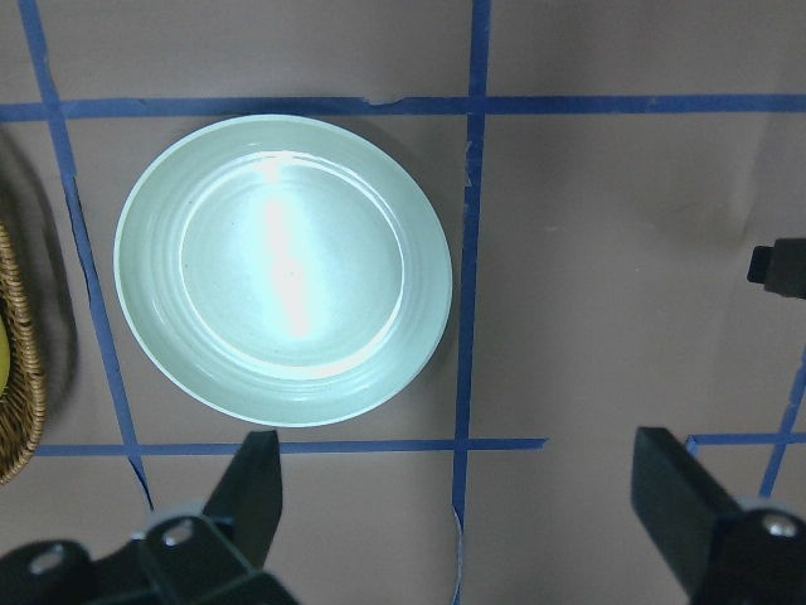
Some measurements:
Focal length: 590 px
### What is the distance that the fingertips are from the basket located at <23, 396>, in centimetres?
roughly 34.2 cm

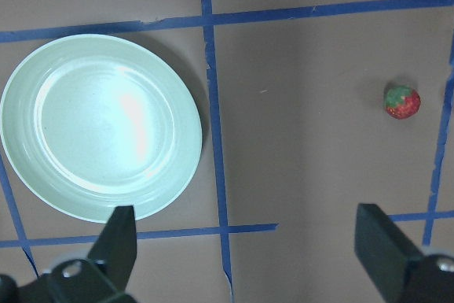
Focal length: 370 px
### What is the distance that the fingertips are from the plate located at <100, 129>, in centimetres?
roughly 25.7 cm

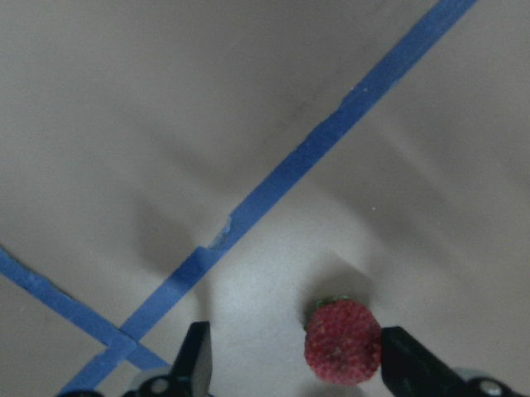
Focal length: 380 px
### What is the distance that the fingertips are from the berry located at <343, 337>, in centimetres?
roughly 2.6 cm

